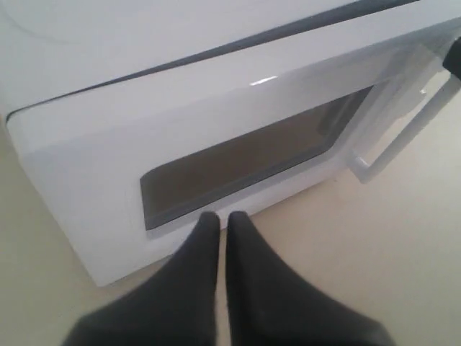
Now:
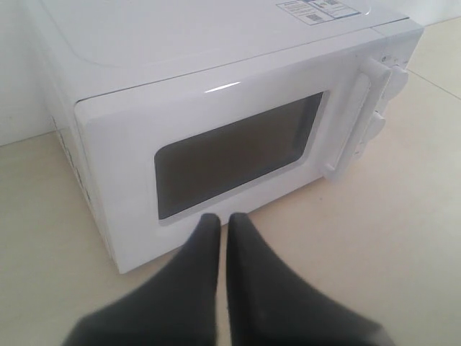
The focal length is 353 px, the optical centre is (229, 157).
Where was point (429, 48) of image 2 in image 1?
out of view
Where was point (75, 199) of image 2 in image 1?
hidden
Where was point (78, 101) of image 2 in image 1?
[11, 113]
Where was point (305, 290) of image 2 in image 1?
on the gripper
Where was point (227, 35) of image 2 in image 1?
out of view
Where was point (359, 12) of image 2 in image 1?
out of view
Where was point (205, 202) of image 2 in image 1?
[204, 205]
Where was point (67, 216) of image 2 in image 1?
[30, 207]
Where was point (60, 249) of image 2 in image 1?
[24, 251]
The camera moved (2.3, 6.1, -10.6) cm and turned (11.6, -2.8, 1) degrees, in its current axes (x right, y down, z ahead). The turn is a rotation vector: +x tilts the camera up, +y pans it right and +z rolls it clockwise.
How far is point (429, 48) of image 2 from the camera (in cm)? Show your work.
Same point in image 1: out of view, so can't triangulate
Depth: about 100.2 cm
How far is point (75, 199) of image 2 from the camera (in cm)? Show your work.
Same point in image 1: hidden, so can't triangulate
Depth: about 53.9 cm
